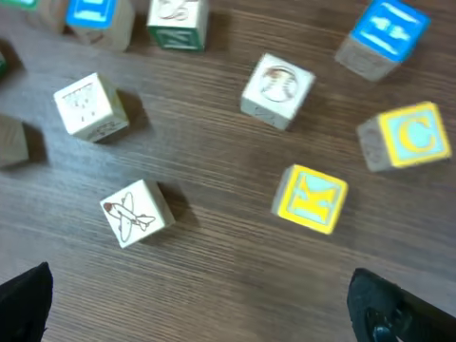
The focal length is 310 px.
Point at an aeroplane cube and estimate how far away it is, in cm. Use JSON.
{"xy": [137, 214], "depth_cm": 17.6}
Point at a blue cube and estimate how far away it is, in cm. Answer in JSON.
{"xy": [384, 34], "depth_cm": 16.9}
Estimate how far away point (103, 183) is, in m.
0.213
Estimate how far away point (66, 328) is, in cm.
20.6
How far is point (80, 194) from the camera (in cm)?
21.4
